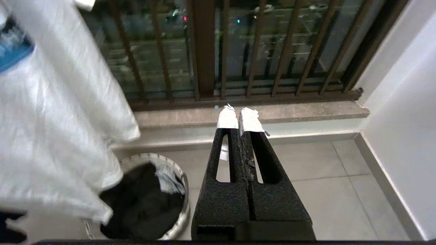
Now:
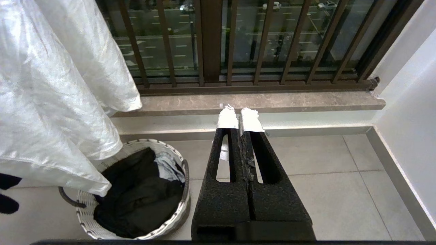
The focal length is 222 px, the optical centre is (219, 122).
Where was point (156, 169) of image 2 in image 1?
[157, 181]
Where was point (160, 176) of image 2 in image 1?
[161, 188]
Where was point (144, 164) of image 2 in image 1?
[145, 178]
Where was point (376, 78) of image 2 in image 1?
[360, 89]
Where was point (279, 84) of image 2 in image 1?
[270, 97]
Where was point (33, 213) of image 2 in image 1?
[41, 227]
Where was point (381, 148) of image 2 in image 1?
[368, 153]
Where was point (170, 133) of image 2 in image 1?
[169, 146]
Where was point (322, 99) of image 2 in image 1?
[311, 109]
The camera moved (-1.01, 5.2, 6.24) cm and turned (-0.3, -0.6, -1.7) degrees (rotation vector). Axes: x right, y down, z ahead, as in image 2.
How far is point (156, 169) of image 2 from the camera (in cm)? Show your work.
Match in image 1: (157, 181)
Lens distortion: small
With the camera's turn undone = (157, 181) rotated by (0.3, 0.6, 1.7) degrees = (158, 178)
Disparity in y = 178 - 169 = 9 px, too small to triangulate
Depth ≈ 82.9 cm
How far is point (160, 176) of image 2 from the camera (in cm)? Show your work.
Match in image 1: (161, 188)
Lens distortion: small
With the camera's turn undone = (161, 188) rotated by (0.3, 0.6, 1.7) degrees = (162, 185)
Disparity in y = 185 - 176 = 9 px, too small to triangulate
Depth ≈ 80.7 cm
